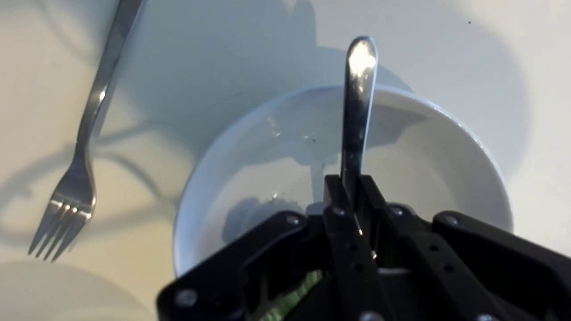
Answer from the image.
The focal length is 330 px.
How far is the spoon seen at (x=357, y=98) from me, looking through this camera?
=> Roughly 6.1 in from the viewpoint.
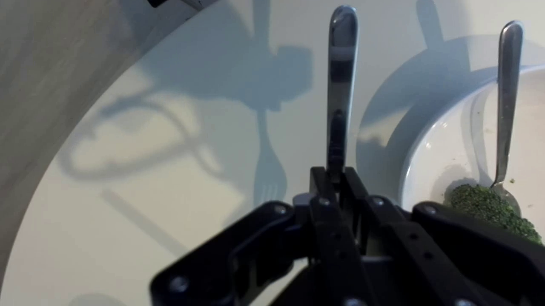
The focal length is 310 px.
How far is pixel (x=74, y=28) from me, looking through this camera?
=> Roughly 41.0 in from the viewpoint.
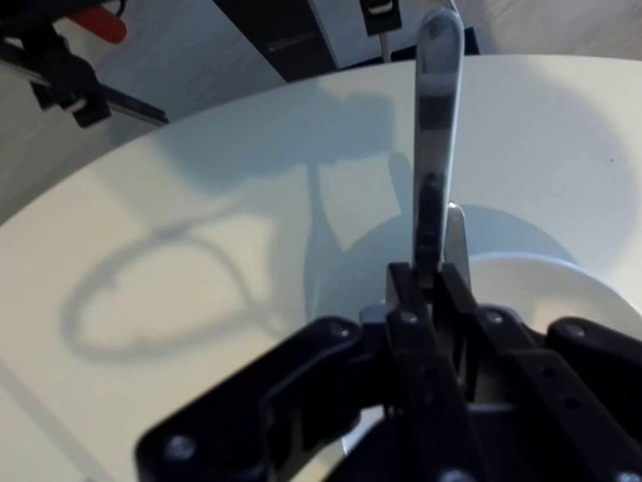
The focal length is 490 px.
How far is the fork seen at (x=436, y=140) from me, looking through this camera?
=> Roughly 6.1 in from the viewpoint.
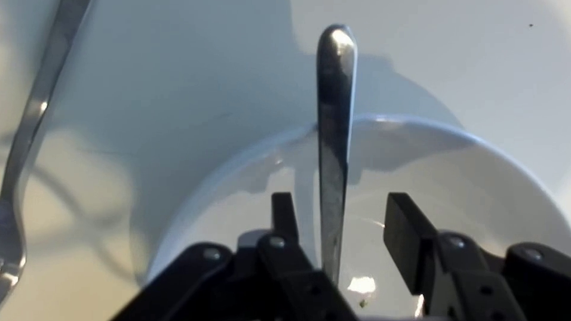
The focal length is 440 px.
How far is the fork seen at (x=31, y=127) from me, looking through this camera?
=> Roughly 8.1 in from the viewpoint.
